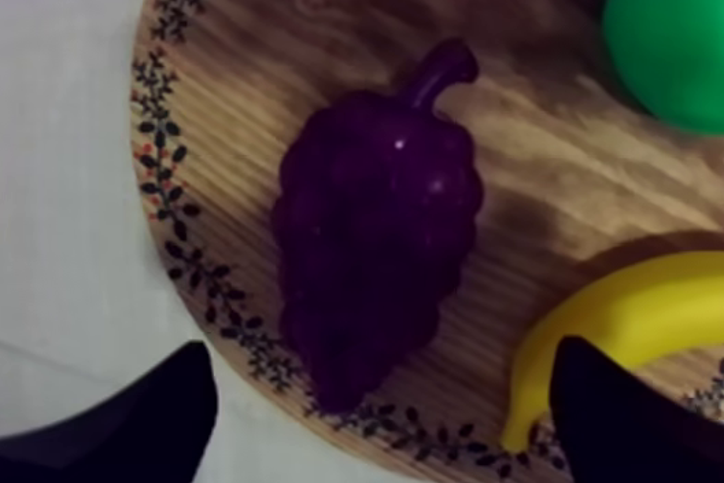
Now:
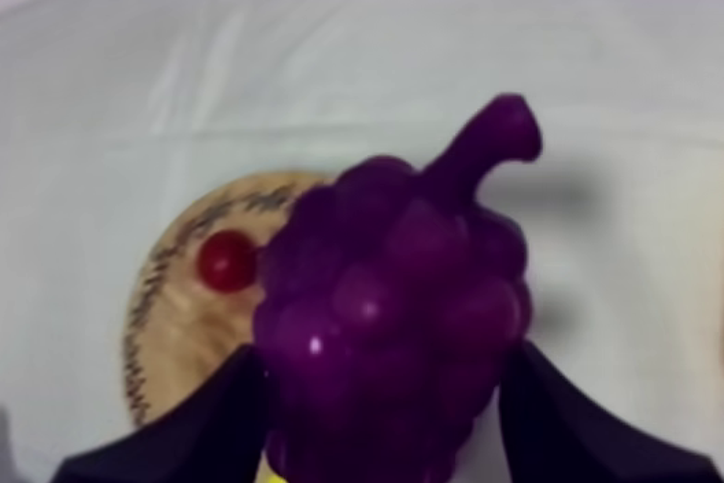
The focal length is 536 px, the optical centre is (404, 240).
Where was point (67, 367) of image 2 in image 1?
[8, 163]
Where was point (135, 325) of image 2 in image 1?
[158, 34]
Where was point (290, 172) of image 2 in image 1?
out of view
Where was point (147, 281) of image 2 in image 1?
out of view
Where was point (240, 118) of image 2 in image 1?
out of view
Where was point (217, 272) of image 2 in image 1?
out of view
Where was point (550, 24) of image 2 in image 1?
out of view
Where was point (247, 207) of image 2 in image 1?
out of view
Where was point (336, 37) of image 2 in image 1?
out of view
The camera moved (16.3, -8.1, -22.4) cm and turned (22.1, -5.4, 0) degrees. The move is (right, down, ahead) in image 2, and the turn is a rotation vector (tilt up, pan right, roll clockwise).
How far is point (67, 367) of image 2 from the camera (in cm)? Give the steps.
Same point in image 1: (8, 163)
Lens distortion: too large to triangulate
Depth by eye ≈ 45.4 cm
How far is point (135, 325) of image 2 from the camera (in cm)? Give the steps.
Same point in image 1: (158, 34)
Lens distortion: too large to triangulate
Depth by eye ≈ 42.9 cm
